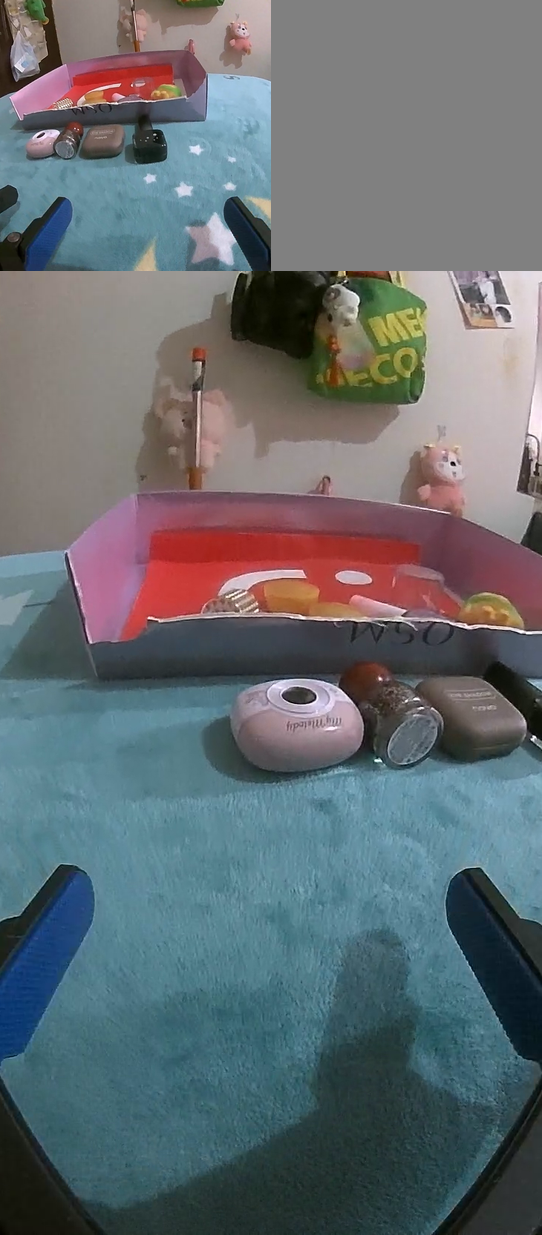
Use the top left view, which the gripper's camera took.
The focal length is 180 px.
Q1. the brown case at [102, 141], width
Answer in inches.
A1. 1.9 in.

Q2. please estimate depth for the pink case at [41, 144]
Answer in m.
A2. 0.202 m.

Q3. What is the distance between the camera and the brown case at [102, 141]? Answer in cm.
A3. 19.9 cm.

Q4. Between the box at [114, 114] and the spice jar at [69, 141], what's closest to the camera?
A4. The spice jar.

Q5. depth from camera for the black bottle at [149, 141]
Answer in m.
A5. 0.186 m.

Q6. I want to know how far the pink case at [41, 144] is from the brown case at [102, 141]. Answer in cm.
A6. 8.3 cm.

